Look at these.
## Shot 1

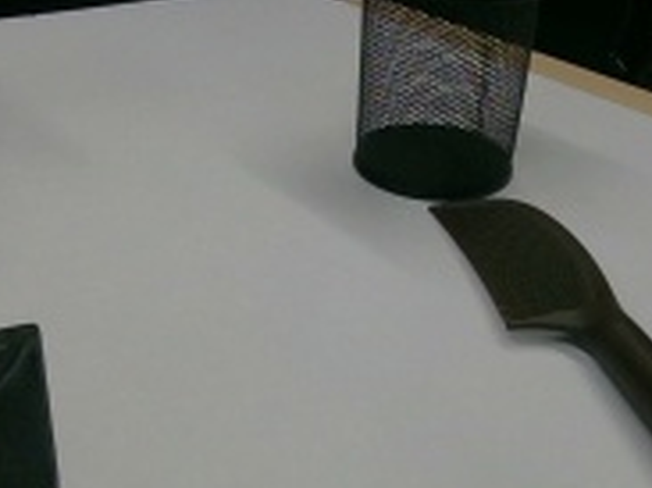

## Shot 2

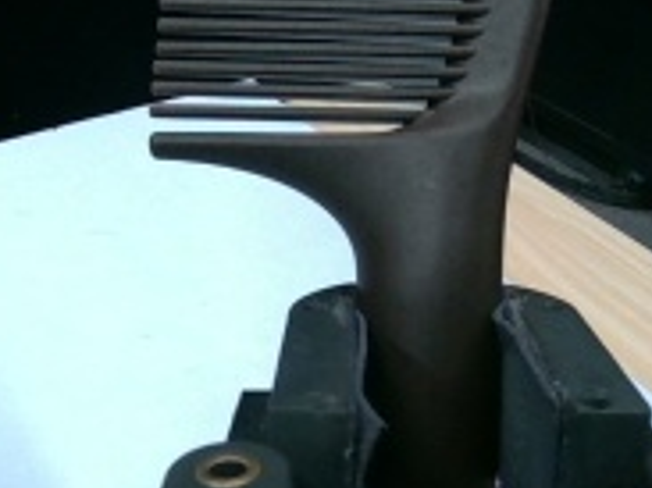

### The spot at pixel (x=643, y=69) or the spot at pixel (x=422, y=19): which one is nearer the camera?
The spot at pixel (x=422, y=19)

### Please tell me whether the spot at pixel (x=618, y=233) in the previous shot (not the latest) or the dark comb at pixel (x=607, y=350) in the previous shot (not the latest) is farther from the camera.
The spot at pixel (x=618, y=233) in the previous shot (not the latest)

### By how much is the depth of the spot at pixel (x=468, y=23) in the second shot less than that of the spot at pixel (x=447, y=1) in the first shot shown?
25 cm

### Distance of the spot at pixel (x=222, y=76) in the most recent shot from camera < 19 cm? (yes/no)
Yes

